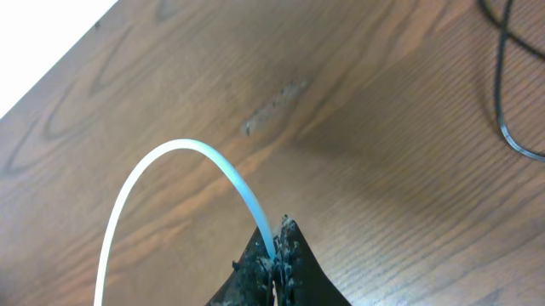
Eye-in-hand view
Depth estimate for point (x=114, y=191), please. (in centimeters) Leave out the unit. 33.2
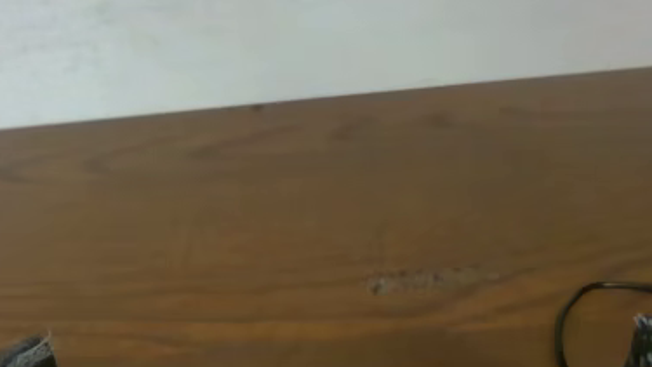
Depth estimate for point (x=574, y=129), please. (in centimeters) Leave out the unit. 50.3
